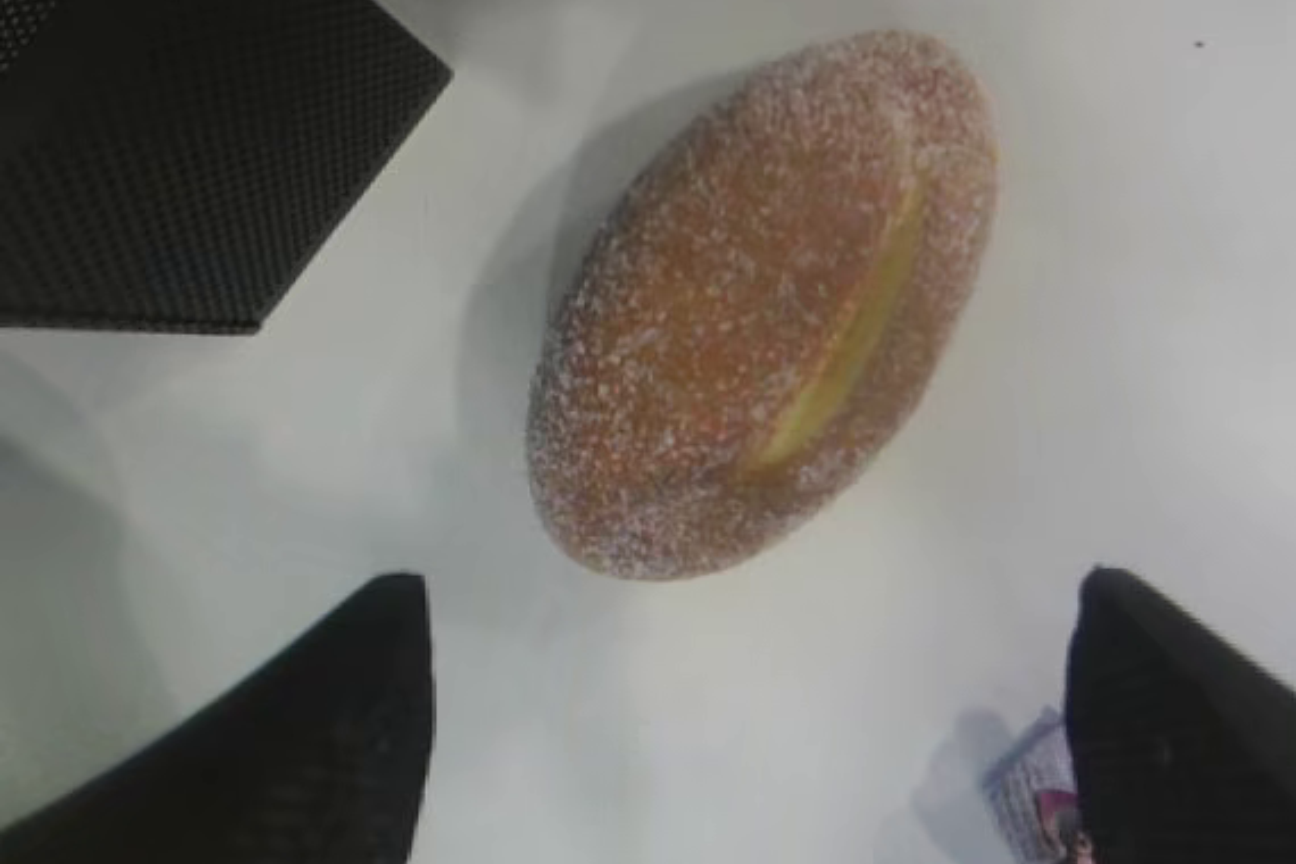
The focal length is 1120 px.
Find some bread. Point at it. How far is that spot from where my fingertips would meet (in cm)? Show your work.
Where the fingertips would meet: pixel (750, 651), depth ≈ 12.0 cm
Bread: pixel (751, 330), depth ≈ 17.3 cm
Ahead = object depth − fingertip depth = 17.3 − 12.0 = 5.3 cm
Right of the fingertips ≈ 0.1 cm
Down from the fingertips ≈ -3.6 cm
Straight-line distance = √(ahead² + right² + down²) = √(5.3² + 0.1² + (-3.6)²) = 6.4 cm
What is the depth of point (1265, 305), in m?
0.229
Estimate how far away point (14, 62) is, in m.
0.128
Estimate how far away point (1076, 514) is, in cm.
23.0
